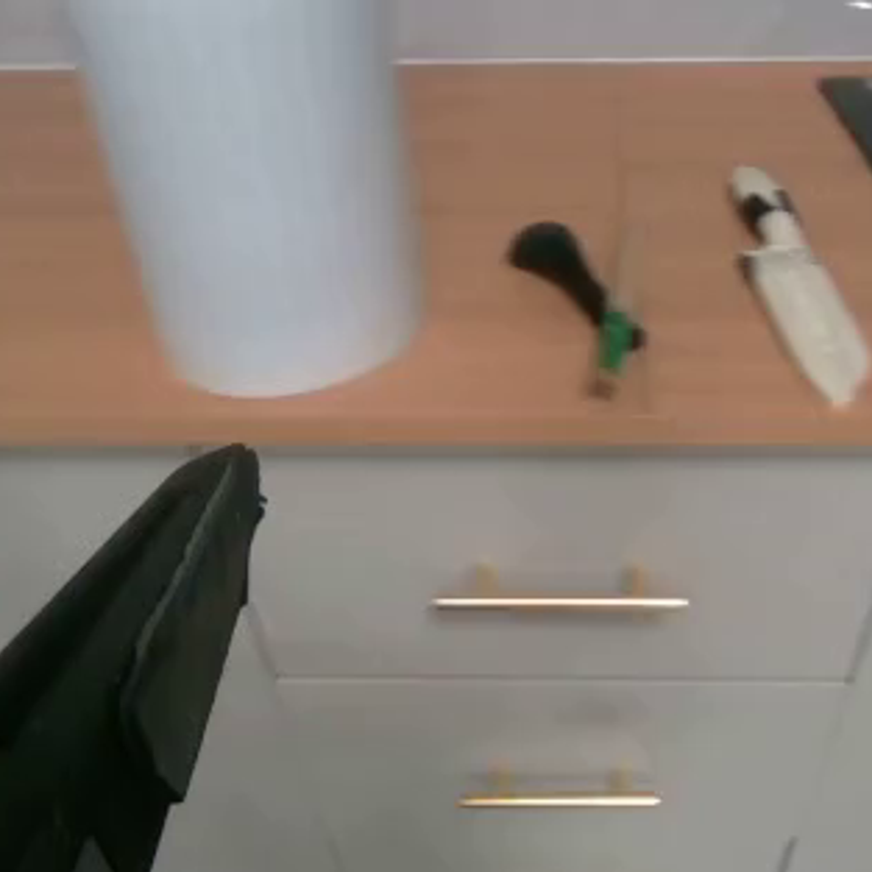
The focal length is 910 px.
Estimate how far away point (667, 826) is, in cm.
74.3
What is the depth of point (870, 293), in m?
0.53
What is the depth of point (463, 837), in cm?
77.0
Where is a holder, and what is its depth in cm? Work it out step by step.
Pixel: (249, 190)
Opposite edges: (121, 206), (408, 168)
Size in pixels = √((408 − 121)² + (206 − 168)²) = 290 px
Real size ≈ 13.2 cm
Distance = focal length × real size ÷ size in pixels = 910 × 13.2 ÷ 290 = 41.4 cm
